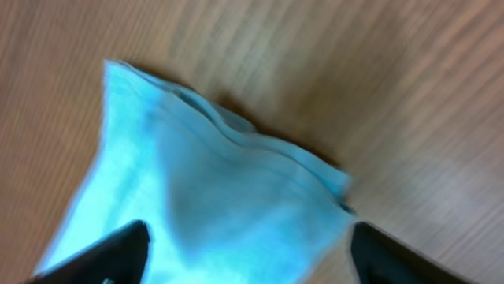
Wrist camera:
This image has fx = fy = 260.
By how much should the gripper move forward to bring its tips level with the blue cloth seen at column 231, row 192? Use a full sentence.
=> Moving straight along its axis, the tool tip reaches the level of the blue cloth seen at column 231, row 192 after 0.057m.
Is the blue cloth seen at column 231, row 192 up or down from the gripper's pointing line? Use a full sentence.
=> In the gripper frame, the vertical direction toward the blue cloth seen at column 231, row 192 is down.
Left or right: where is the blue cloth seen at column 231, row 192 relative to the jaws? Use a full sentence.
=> To center on the blue cloth seen at column 231, row 192, the arm must translate left.
